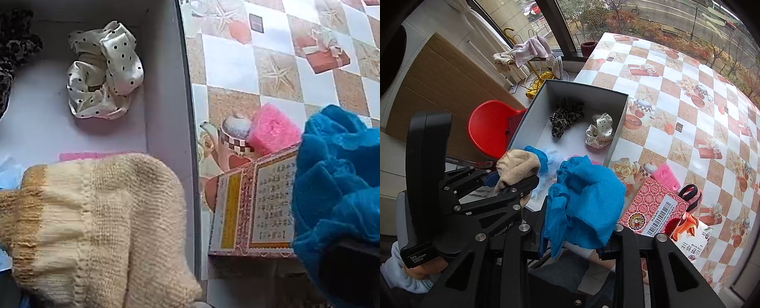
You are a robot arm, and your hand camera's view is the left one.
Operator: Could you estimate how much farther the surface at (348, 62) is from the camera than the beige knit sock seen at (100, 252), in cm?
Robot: Close to 38.9 cm.
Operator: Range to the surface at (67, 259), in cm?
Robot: 7.6 cm.
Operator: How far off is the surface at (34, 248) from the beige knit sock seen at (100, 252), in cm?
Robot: Straight line: 1.6 cm.
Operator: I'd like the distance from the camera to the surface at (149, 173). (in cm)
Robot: The depth is 9.7 cm.
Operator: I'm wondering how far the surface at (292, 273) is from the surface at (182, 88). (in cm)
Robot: Around 22.8 cm.
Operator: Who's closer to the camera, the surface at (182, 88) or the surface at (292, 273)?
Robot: Going with the surface at (182, 88).
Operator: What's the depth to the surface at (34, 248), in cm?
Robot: Depth: 7.6 cm.
